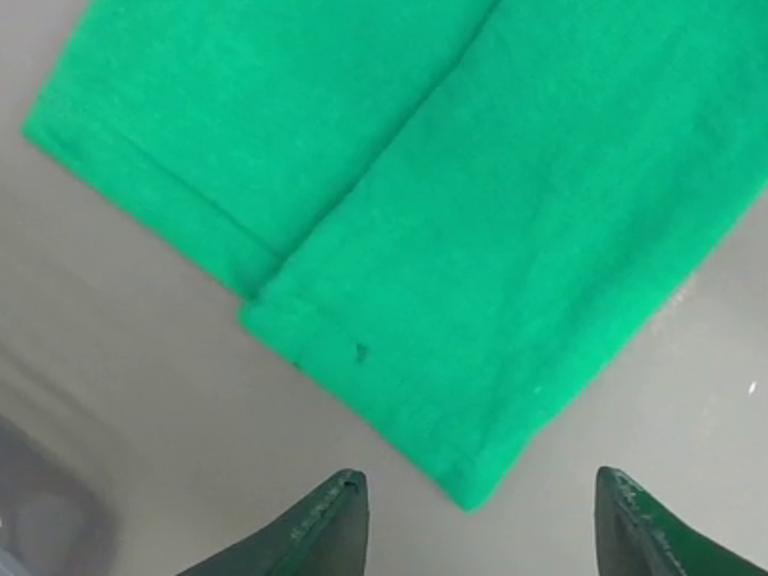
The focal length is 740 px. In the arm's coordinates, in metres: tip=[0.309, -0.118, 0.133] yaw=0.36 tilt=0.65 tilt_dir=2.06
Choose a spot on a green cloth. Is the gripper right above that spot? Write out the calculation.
Green cloth: pixel (453, 155)
Where the gripper would land: (514, 378)
Error right in the image: about -0.020 m
Error up in the image: about 0.075 m
Image right, in the arm's axes = (cos(yaw), sin(yaw)) = (cos(0.36), sin(0.36)) = (0.936, 0.352)
Image up, in the arm's axes = (-sin(yaw), cos(yaw)) = (-0.352, 0.936)
Move = error right * image right + error up * image up = -0.020 * (0.936, 0.352) + 0.075 * (-0.352, 0.936) = (-0.045, 0.063) m
Target = tip + move = (0.309, -0.118) + (-0.045, 0.063) = (0.264, -0.055) m
Distance to move = sqrt((-0.045)^2 + 0.063^2) = 0.077 m
Lined up (within 0.02 m)? 0.077 >= 0.02, so no
